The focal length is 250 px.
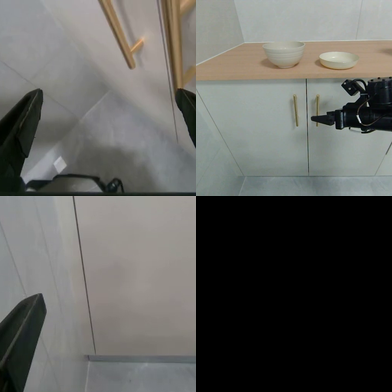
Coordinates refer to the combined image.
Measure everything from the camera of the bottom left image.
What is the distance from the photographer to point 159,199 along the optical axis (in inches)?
17.33

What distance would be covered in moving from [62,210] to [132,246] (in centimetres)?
14.9

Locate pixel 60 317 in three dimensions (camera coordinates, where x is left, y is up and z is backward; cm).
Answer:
(7.1, -4.6, -48.9)

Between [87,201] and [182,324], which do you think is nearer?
[87,201]

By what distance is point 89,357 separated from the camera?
84.1 centimetres

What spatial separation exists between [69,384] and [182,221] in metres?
0.41

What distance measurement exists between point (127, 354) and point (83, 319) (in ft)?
0.64

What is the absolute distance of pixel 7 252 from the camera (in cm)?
28.5

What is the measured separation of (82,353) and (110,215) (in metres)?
0.41

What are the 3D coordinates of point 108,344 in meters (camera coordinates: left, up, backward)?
(-0.030, -0.145, -0.713)

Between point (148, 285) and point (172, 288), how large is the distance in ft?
0.19

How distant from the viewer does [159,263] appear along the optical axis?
0.52m

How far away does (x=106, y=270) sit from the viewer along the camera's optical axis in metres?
0.55

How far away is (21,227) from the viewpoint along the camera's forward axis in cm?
31.9

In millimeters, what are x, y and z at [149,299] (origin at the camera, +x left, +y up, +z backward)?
(-124, -14, -591)

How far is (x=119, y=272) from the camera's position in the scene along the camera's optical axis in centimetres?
54.7

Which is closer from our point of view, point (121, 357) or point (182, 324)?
point (182, 324)

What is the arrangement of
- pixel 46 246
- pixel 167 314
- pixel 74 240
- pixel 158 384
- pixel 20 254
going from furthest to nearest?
pixel 158 384, pixel 167 314, pixel 74 240, pixel 46 246, pixel 20 254

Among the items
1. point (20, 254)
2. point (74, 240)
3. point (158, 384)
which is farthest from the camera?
point (158, 384)

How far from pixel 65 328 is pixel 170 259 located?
262 millimetres

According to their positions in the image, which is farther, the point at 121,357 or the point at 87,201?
the point at 121,357

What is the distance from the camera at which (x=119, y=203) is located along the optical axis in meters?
0.45

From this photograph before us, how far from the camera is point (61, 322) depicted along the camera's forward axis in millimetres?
495
